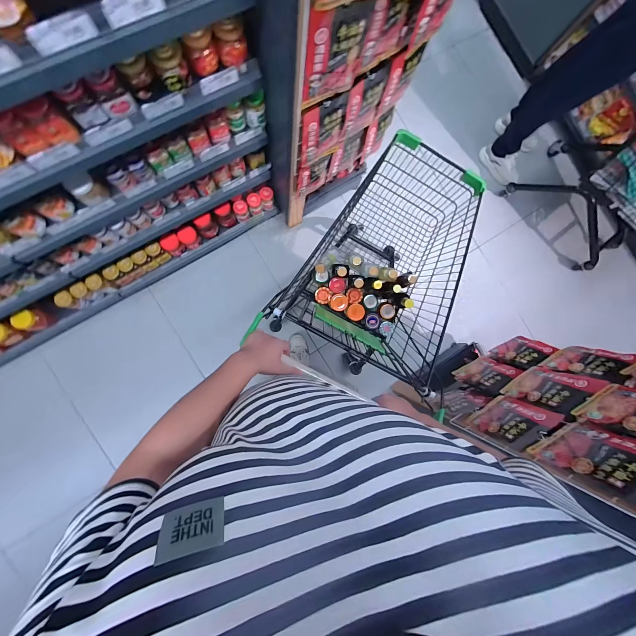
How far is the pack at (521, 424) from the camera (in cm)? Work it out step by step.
Edges: (467, 425), (563, 418)
Actual span ≈ 27.8 cm
Span in pixels = √((563 − 467)² + (425 − 418)²) = 96 px
Focal length ≈ 270 px
Depth = focal length × actual span ÷ span in pixels = 270 × 27.8 ÷ 96 = 78.2 cm
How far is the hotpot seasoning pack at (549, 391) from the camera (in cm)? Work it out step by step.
Edges: (502, 392), (610, 383)
Actual span ≈ 31.6 cm
Span in pixels = √((610 − 502)² + (392 − 383)²) = 108 px
Depth = focal length × actual span ÷ span in pixels = 270 × 31.6 ÷ 108 = 79.0 cm
